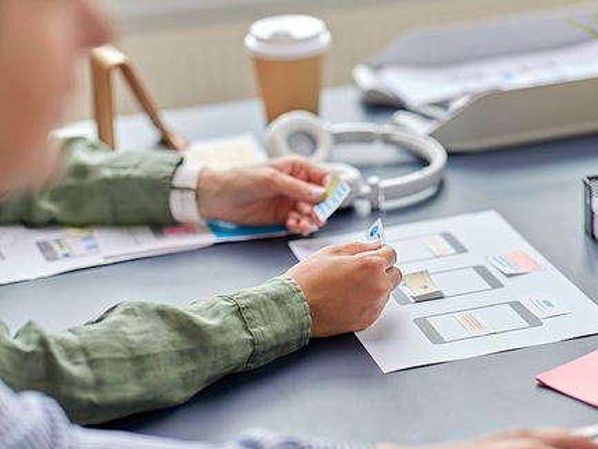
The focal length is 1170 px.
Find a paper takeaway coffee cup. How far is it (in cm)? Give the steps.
Position in the image: (289, 61)
Opposite edges: (287, 15), (289, 111)
Span in pixels = sqrt((289 - 287)^2 + (111 - 15)^2) = 96 px
True span: about 10.3 cm
Distance from the camera = focal length * true span / span in pixels = 1170 * 10.3 / 96 = 125.5 cm
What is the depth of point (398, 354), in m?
0.921
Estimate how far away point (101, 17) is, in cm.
80.3
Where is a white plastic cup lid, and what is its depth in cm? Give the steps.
Position in the image: (287, 37)
Opposite edges: (245, 39), (330, 35)
Span in pixels = sqrt((330 - 245)^2 + (39 - 35)^2) = 85 px
True span: about 9.2 cm
Distance from the camera = focal length * true span / span in pixels = 1170 * 9.2 / 85 = 126.6 cm
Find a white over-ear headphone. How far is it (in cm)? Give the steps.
Position in the image: (374, 188)
Opposite edges: (267, 127), (441, 180)
Span in pixels = sqrt((441 - 267)^2 + (180 - 127)^2) = 182 px
True span: about 18.8 cm
Distance from the camera = focal length * true span / span in pixels = 1170 * 18.8 / 182 = 120.9 cm
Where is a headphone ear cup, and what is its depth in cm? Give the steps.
Position in the image: (299, 137)
Opposite edges: (264, 133), (332, 140)
Span in pixels = sqrt((332 - 264)^2 + (140 - 133)^2) = 68 px
True span: about 7.1 cm
Distance from the camera = focal length * true span / span in pixels = 1170 * 7.1 / 68 = 122.2 cm
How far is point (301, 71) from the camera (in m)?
1.263
